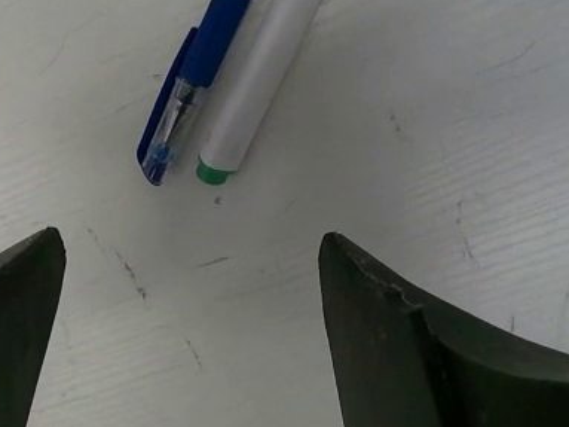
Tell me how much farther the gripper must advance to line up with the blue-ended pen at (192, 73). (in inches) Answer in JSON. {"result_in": 2.2}
